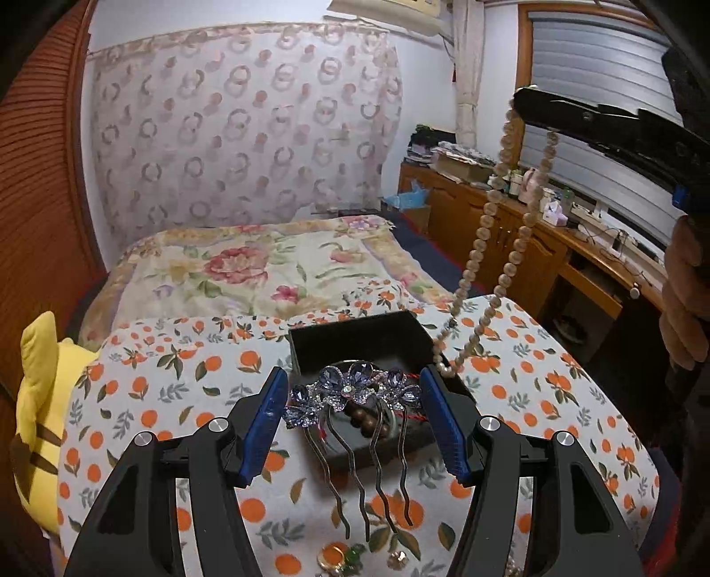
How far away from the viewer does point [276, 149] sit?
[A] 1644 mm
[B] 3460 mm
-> A
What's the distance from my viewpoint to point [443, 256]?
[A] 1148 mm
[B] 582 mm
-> A
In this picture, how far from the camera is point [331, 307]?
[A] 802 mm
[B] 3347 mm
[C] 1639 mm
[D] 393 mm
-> A
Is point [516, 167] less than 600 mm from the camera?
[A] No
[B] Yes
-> A
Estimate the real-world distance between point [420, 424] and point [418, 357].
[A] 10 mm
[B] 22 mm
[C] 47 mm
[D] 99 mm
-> D
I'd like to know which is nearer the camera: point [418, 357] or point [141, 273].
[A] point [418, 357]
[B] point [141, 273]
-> A
